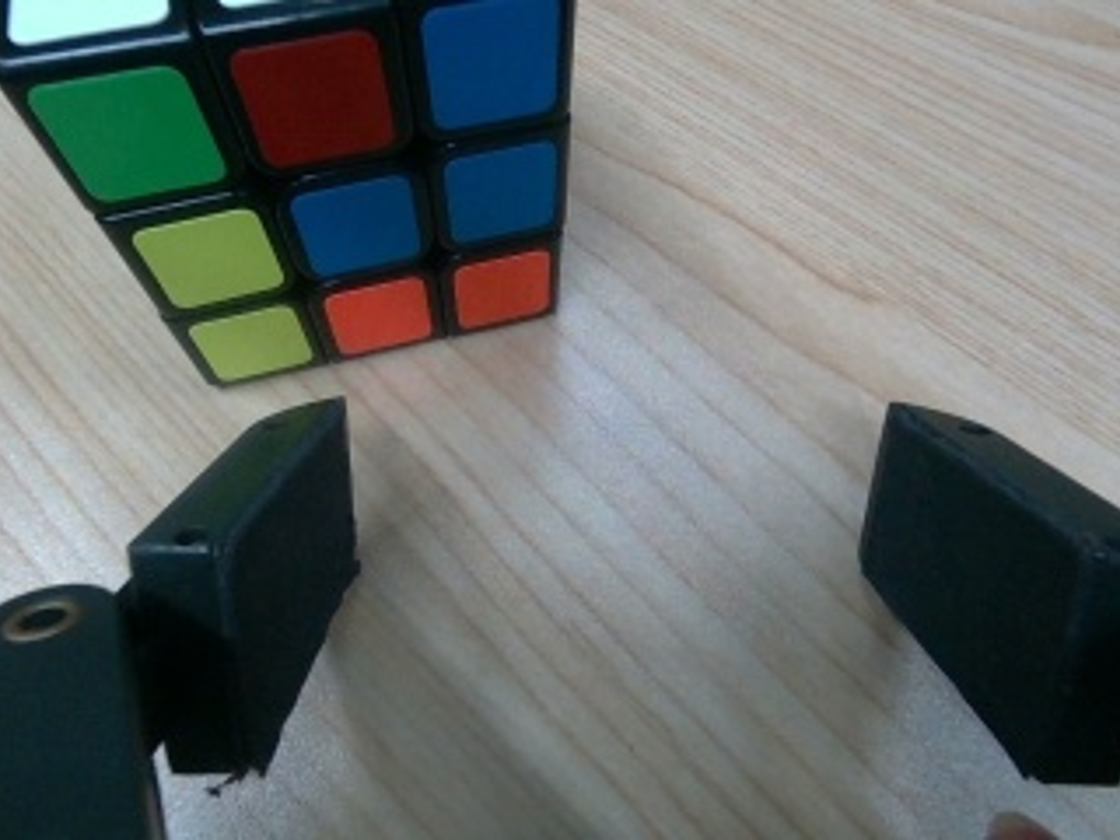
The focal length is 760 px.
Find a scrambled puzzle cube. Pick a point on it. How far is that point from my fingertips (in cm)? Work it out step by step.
Where the fingertips would meet: pixel (594, 463), depth ~ 11.2 cm
Scrambled puzzle cube: pixel (320, 173), depth ~ 8.7 cm
Ahead = object depth - fingertip depth = 8.7 - 11.2 = -2.5 cm
Right of the fingertips ~ -3.3 cm
Down from the fingertips ~ -3.5 cm
Distance = sqrt(ahead**2 + right**2 + down**2) = sqrt((-2.5)**2 + (-3.3)**2 + (-3.5)**2) = 5.4 cm
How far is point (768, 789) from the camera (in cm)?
9.0
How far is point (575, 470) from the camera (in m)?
0.110
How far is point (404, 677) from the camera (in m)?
0.096
